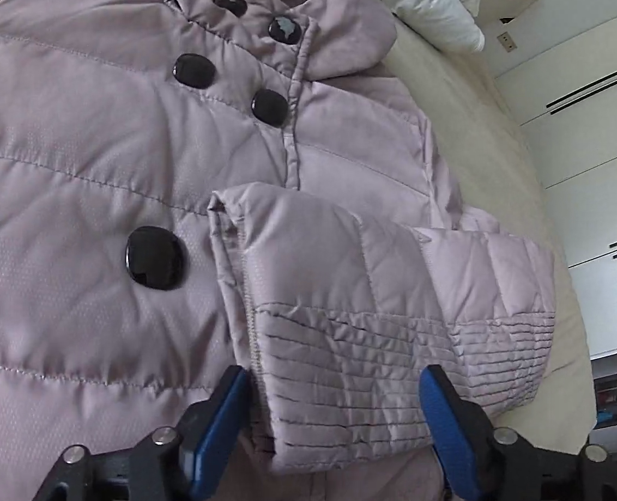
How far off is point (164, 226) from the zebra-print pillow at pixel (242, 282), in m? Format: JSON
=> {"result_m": null}
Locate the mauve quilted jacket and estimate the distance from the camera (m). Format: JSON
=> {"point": [60, 166], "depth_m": 0.102}
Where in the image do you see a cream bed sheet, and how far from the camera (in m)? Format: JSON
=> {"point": [513, 166], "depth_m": 0.700}
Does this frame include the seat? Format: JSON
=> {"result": false}
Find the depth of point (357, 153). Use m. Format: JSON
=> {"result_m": 0.226}
